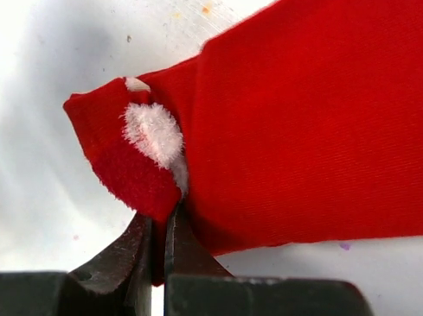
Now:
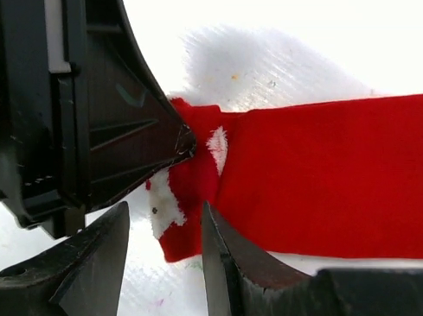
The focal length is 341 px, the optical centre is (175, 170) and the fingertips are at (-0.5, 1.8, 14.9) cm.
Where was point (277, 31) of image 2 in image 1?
out of view
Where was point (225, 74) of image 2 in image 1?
[194, 5]
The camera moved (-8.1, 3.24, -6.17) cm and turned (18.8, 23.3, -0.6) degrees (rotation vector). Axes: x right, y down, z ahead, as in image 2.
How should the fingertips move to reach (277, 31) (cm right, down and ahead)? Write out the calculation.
Match in image 1: out of view, so can't triangulate
Depth: about 19.0 cm
Right of the camera = (x - centre x) * depth / focal length = (277 - 175) * 19.0 / 341 = 5.7 cm
Down from the camera = (y - centre y) * depth / focal length = (31 - 170) * 19.0 / 341 = -7.7 cm
From the fingertips = (right, down, depth) - fingertips = (5.7, -7.7, 19.0) - (-0.5, 1.8, 14.9) = (6.2, -9.5, 4.1) cm
Would the fingertips close on that exact spot? no
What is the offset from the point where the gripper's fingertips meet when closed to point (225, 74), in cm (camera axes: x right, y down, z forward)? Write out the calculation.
Match in image 1: (194, 5)
Lens distortion: small
Without the rotation = (194, 5) rotated by (-18.8, -23.3, 0.6) degrees = (55, 123)
Shift in x = 55 - 225 = -170 px
Pixels from centre = 55 - 175 = -120 px
Depth = (focal length * move right - pixels from centre * move ahead) / shift = (341 * (-8.1) - (-120) * (-6.17)) / (-170) = (-2762.1 - 740.4) / (-170) = -3502.5 / (-170) = 20.6 cm
Right of the camera = (x - centre x) * depth / focal length = (225 - 175) * 20.6 / 341 = 3.0 cm
Down from the camera = (y - centre y) * depth / focal length = (74 - 170) * 20.6 / 341 = -5.8 cm
From the fingertips = (right, down, depth) - fingertips = (3.0, -5.8, 20.6) - (-0.5, 1.8, 14.9) = (3.5, -7.6, 5.7) cm
Would the fingertips close on that exact spot? no
